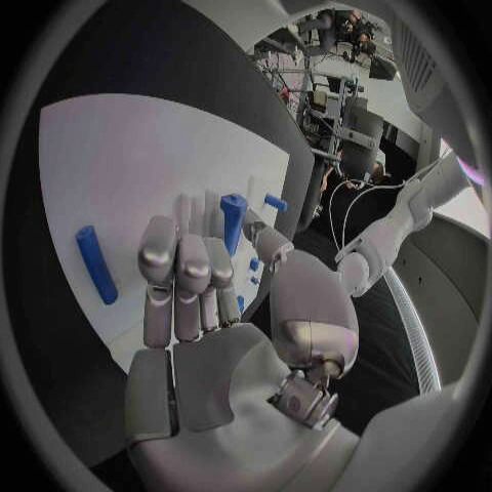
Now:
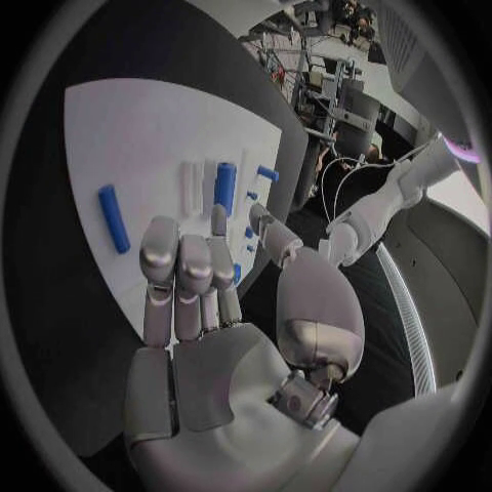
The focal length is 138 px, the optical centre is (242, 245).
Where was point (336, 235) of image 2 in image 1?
[346, 264]
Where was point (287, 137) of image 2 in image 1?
[294, 161]
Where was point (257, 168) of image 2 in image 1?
[264, 198]
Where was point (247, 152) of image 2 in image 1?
[253, 179]
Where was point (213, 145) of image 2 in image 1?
[214, 173]
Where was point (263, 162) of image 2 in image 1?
[270, 190]
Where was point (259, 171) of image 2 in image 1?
[266, 201]
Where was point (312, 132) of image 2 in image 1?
[317, 152]
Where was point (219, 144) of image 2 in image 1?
[222, 172]
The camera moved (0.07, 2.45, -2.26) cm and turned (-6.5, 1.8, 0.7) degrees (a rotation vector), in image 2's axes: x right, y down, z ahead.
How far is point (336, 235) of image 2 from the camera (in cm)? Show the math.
Match in image 1: (346, 264)
Lens distortion: too large to triangulate
Estimated depth ≈ 29.7 cm
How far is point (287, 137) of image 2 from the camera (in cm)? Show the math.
Match in image 1: (294, 161)
Lens distortion: too large to triangulate
Estimated depth ≈ 35.4 cm
